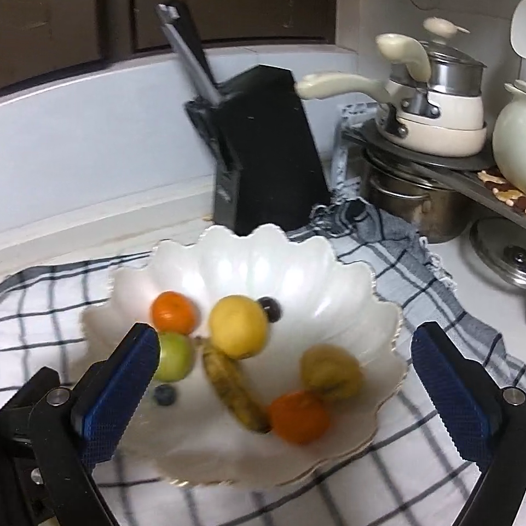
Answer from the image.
How far is the scalloped white bowl at (193, 440) from where the picture was taken (inches)? -> 9.2 in.
Compute the depth of the green apple at (175, 346) in camera coordinates. (in inches) -> 10.7 in.
Estimate the yellow round fruit at (236, 322)'s real width, not how big it looks in the image. (in inches) -> 2.1 in.
Depth estimate for the yellow round fruit at (236, 322), please. (in inches) -> 11.4 in.
Work out how far the blueberry at (163, 393) is from the camera's viewpoint. (in inches) -> 10.2 in.
